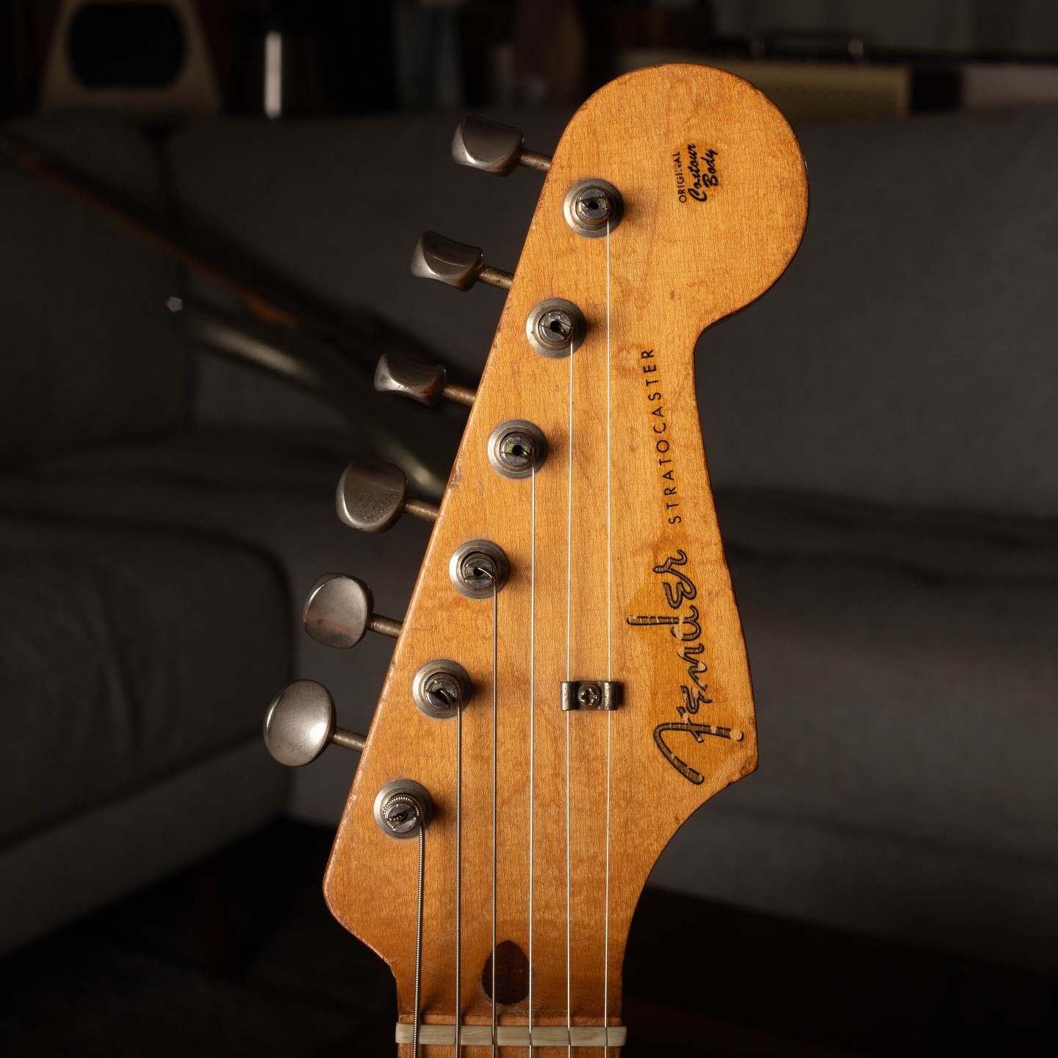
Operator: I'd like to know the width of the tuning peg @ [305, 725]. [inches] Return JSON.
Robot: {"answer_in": 0.7}
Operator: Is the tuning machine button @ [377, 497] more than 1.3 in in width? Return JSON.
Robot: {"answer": false}
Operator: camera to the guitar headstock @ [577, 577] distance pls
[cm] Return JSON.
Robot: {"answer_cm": 38.3}
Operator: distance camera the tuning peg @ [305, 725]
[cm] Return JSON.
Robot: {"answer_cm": 38.0}
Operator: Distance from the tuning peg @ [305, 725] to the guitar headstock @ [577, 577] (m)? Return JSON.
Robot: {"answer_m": 0.060}
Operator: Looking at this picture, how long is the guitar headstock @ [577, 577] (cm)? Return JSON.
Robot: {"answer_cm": 19.8}
